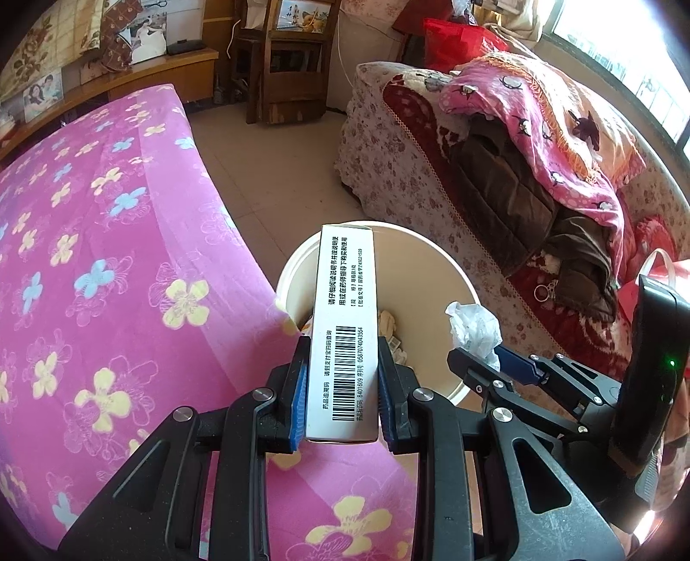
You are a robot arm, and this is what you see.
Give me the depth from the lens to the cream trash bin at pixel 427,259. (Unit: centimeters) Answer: Close to 37.3 cm.
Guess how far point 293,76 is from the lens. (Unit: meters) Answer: Its depth is about 0.950 m.
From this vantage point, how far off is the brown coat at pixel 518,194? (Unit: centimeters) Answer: Estimated at 41.3 cm.
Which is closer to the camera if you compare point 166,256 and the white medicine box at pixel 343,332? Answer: Should be the white medicine box at pixel 343,332.
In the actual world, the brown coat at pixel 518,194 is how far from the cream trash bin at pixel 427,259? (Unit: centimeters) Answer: Somewhere around 25.9 cm.
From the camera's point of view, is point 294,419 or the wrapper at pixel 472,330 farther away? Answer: The wrapper at pixel 472,330 is the farther one.
